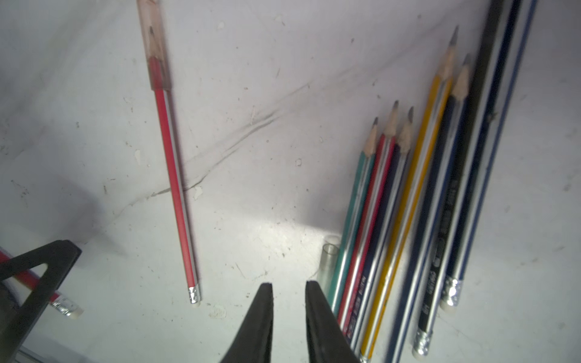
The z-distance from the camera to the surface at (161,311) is 18.7 centimeters.
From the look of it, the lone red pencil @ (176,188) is 14.7 centimeters from the camera.
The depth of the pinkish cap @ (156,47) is 13.0 centimeters.
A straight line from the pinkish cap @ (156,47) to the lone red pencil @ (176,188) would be 8.7 centimeters long.
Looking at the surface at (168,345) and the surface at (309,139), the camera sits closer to the surface at (309,139).
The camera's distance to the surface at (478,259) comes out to 10.4 centimeters.
